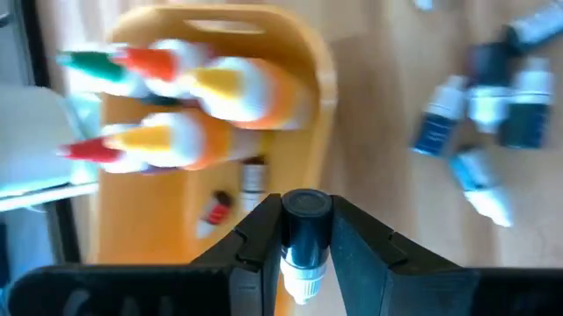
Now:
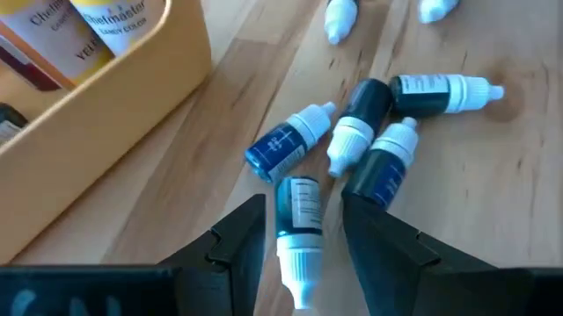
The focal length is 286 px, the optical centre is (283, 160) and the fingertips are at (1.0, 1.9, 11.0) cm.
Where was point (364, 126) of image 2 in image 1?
[506, 90]
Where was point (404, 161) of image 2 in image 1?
[548, 104]
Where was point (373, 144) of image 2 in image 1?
[514, 98]
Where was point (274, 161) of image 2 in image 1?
[443, 148]
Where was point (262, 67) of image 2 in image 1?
[371, 61]
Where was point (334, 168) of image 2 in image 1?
[490, 130]
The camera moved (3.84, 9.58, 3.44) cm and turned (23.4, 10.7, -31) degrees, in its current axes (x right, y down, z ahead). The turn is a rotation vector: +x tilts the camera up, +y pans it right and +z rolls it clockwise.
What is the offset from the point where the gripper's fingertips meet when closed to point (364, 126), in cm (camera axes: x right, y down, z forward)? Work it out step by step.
Same point in image 1: (506, 90)
Lens distortion: small
Without the rotation = (506, 90) rotated by (-23.4, -10.7, 31) degrees = (416, 309)
Parallax in y = 309 - 126 = 183 px
Pixels from centre = 309 - 160 = 149 px
Depth = (focal length * move down - pixels from centre * move ahead) / parallax = (286 * 9.58 - 149 * 3.44) / 183 = (2739.88 - 512.56) / 183 = 2227.32 / 183 = 12.2 cm
Right of the camera = (x - centre x) * depth / focal length = (364 - 283) * 12.2 / 286 = 3.5 cm
Down from the camera = (y - centre y) * depth / focal length = (126 - 160) * 12.2 / 286 = -1.5 cm
Offset = (right, down, depth) - fingertips = (3.5, -1.5, 12.2) - (1.0, 1.9, 11.0) = (2.5, -3.4, 1.2) cm
Between the fingers? no
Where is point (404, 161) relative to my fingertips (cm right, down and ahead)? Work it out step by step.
Same point in image 1: (548, 104)
Lens distortion: small
Without the rotation = (548, 104) rotated by (-23.4, -10.7, 31) degrees = (445, 343)
Parallax in y = 343 - 161 = 182 px
Pixels from centre = 343 - 160 = 183 px
Depth = (focal length * move down - pixels from centre * move ahead) / parallax = (286 * 9.58 - 183 * 3.44) / 182 = (2739.88 - 629.52) / 182 = 2110.36 / 182 = 11.6 cm
Right of the camera = (x - centre x) * depth / focal length = (404 - 283) * 11.6 / 286 = 4.9 cm
Down from the camera = (y - centre y) * depth / focal length = (161 - 160) * 11.6 / 286 = 0.0 cm
Offset = (right, down, depth) - fingertips = (4.9, 0.0, 11.6) - (1.0, 1.9, 11.0) = (3.9, -1.9, 0.6) cm
Between the fingers? maybe
